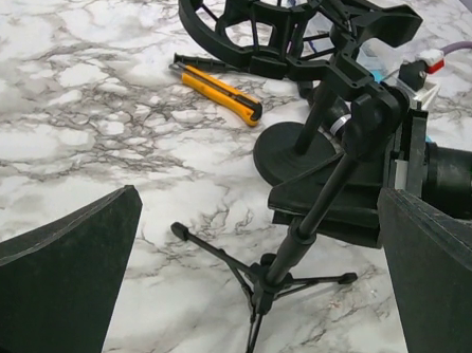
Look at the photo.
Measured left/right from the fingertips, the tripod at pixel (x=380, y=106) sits 5.3 centimetres to the right.
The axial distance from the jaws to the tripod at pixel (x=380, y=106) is 5.5 centimetres.
